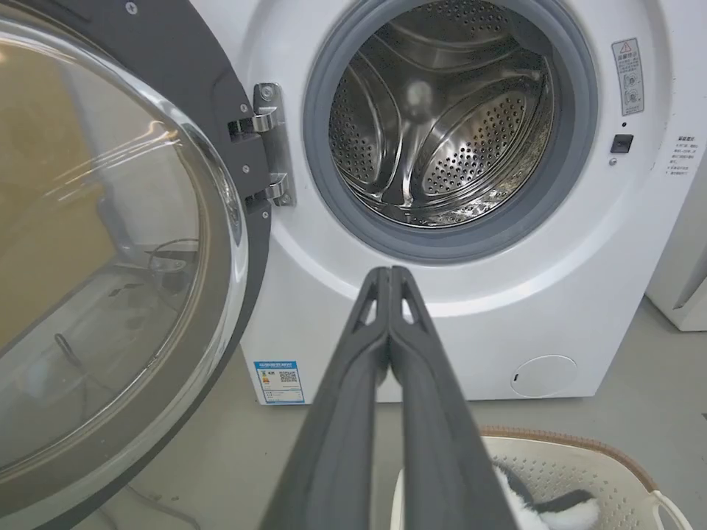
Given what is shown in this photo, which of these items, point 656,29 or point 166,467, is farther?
point 166,467

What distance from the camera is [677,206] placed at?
393mm

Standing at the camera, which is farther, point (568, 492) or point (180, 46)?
point (568, 492)

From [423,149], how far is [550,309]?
438 millimetres

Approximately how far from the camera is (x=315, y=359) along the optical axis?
584 millimetres

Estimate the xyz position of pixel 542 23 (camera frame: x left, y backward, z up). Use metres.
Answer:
(-0.186, -0.324, 0.241)

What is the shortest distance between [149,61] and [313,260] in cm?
28.9

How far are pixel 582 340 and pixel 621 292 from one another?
10.1 centimetres

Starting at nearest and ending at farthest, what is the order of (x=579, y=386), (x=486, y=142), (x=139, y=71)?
1. (x=139, y=71)
2. (x=579, y=386)
3. (x=486, y=142)

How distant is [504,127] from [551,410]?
0.544 m

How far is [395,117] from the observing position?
2.414ft

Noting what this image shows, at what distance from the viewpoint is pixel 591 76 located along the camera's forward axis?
34.4 centimetres

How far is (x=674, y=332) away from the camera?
2.429 feet

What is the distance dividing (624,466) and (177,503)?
0.624m

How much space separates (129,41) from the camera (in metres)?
0.252

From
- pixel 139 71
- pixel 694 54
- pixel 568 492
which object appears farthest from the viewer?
pixel 568 492

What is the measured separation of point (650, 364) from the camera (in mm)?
677

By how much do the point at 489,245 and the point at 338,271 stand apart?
0.211 m

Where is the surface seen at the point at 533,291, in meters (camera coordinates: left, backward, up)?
(-0.254, -0.484, -0.039)

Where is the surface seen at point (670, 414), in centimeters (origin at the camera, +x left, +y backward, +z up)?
(-58.1, -58.3, -27.9)

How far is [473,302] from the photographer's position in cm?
51.4

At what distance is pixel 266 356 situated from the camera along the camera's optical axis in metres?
0.587
